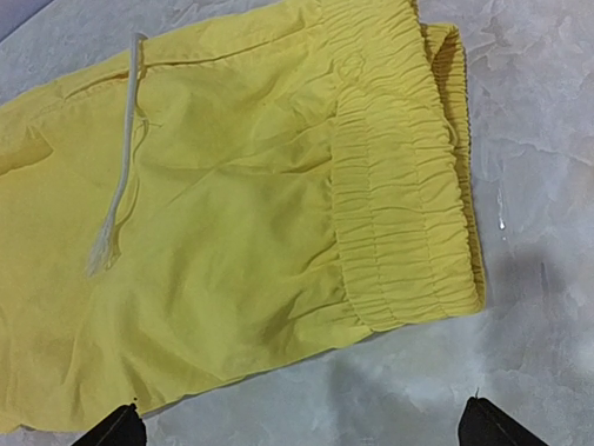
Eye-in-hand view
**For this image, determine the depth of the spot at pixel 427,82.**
I'd say 14.4 centimeters.

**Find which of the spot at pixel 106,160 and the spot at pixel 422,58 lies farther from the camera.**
It would be the spot at pixel 106,160.

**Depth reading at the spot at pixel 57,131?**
Looks like 24.0 centimeters.

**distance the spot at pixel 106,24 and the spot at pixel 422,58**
Around 28.1 centimeters, point to point.

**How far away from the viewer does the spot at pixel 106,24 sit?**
About 29.2 centimeters.

